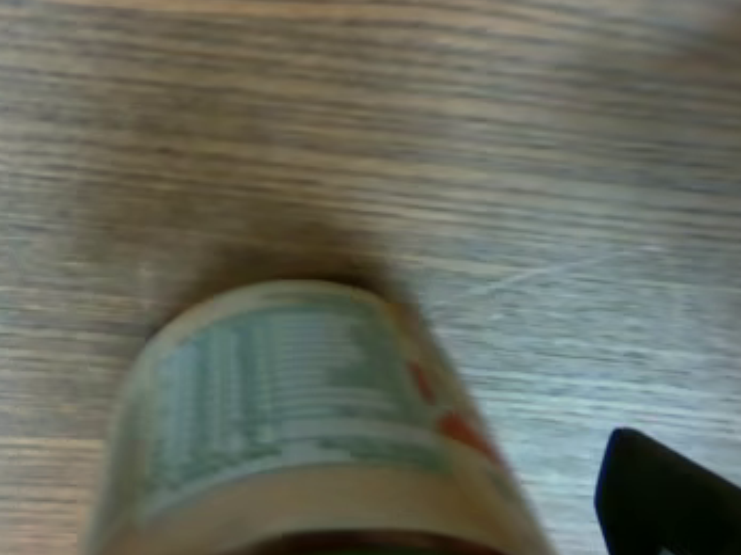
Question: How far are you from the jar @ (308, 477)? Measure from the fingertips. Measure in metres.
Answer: about 0.018 metres

